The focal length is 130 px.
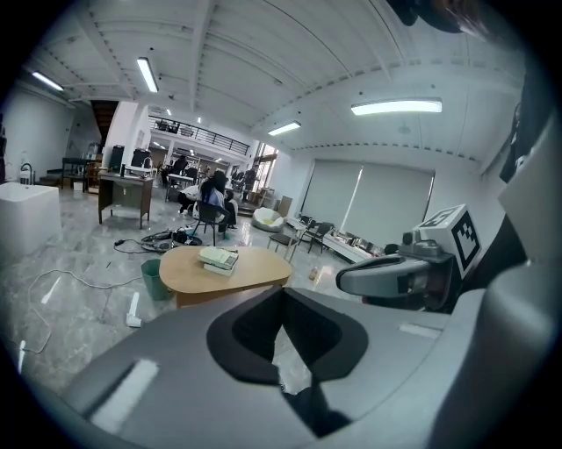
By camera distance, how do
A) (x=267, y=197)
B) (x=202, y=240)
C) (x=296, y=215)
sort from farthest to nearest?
(x=267, y=197) > (x=296, y=215) > (x=202, y=240)

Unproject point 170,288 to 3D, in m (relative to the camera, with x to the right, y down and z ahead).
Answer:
(-0.568, 0.348, 0.531)

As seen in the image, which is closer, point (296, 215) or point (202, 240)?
point (202, 240)

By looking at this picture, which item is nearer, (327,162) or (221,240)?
(221,240)

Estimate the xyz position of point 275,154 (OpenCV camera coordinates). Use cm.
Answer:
(-20.5, -289.0, 529.7)

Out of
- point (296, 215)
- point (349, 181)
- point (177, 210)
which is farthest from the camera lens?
point (296, 215)

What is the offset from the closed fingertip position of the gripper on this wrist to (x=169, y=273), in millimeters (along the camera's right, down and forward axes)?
(-650, 244, 504)

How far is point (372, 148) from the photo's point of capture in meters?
2.69

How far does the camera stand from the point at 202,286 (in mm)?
634

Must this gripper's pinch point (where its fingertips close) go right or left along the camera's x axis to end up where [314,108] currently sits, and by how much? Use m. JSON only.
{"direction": "right", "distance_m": 0.676}

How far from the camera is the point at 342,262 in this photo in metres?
2.96

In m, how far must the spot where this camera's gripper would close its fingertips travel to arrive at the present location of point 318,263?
2.65

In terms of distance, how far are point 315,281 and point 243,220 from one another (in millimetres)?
2677

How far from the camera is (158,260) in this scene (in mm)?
851

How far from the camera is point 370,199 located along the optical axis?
297.8cm

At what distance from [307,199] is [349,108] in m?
3.08

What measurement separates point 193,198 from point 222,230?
1175mm

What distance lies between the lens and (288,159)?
520.6 centimetres

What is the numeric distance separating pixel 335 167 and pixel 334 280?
10.898 feet

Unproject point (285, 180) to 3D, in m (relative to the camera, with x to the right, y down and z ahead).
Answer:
(0.232, -1.719, 5.249)

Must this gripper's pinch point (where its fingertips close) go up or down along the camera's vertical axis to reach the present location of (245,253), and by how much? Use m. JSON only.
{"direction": "down", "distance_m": 0.229}

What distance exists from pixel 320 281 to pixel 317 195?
3.01 meters

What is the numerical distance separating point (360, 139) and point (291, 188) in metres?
2.91

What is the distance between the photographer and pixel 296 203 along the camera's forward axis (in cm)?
471.0

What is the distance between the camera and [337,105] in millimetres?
1800

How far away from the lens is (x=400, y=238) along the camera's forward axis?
2365 millimetres
